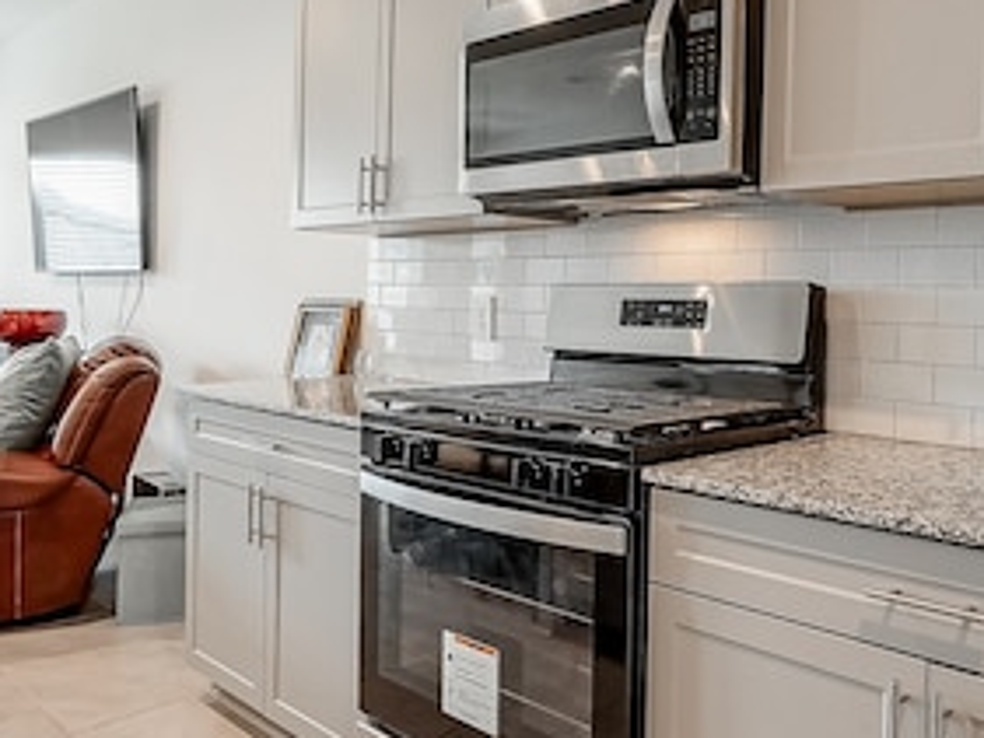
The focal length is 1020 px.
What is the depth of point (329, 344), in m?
3.494
